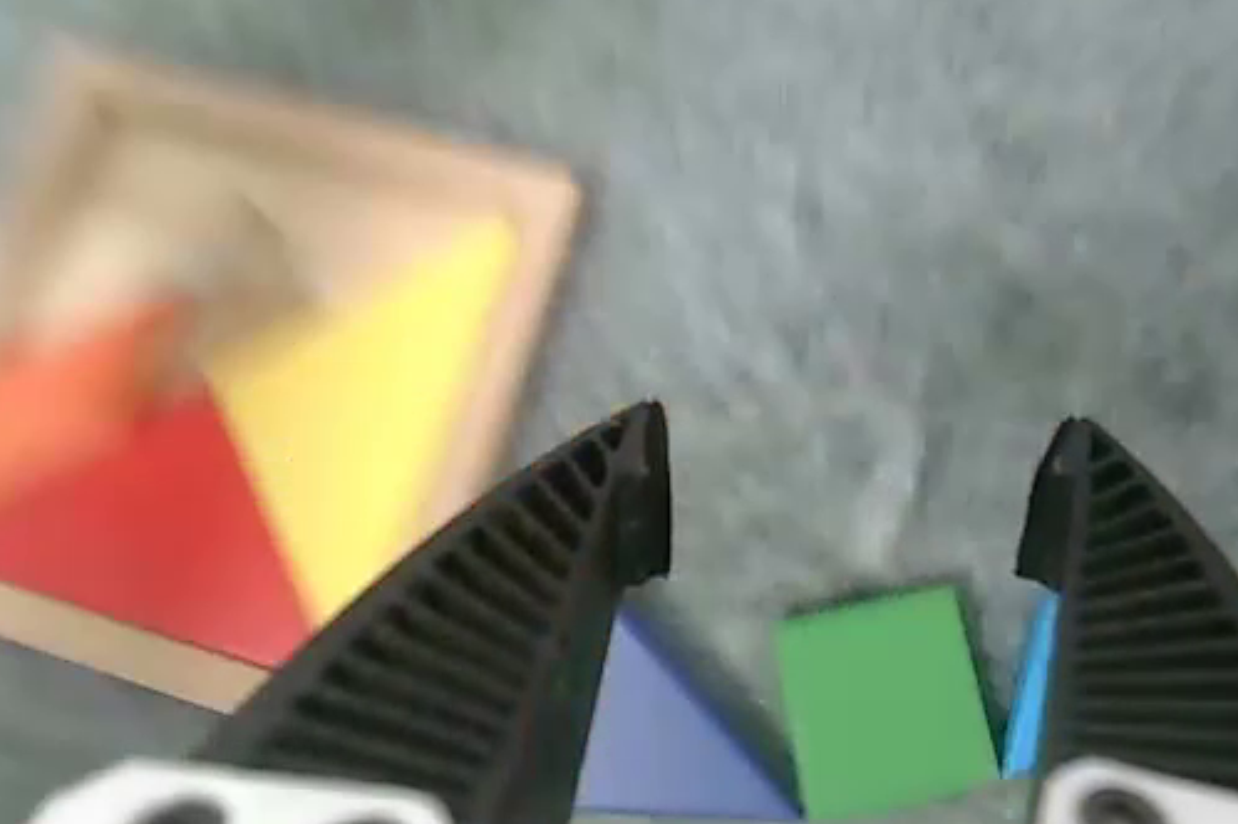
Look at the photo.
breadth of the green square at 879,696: 4.0cm
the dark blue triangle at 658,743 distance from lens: 22.4cm
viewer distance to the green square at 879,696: 22.0cm
